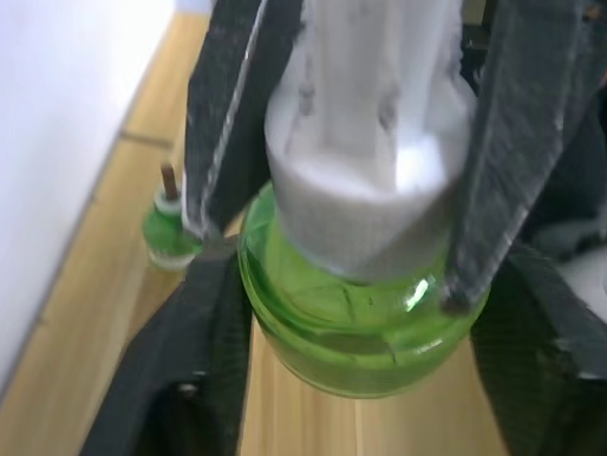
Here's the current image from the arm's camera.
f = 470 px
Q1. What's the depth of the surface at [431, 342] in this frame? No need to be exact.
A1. 7 centimetres

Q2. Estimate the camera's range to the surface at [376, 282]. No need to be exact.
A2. 6 centimetres

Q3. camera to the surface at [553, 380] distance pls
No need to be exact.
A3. 6 centimetres

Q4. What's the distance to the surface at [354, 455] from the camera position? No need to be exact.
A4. 26 centimetres

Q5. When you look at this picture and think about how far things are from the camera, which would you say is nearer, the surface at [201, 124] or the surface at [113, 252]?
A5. The surface at [201, 124]

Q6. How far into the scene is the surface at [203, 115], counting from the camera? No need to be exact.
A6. 6 centimetres

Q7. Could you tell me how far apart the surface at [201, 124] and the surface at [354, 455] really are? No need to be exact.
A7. 25 centimetres

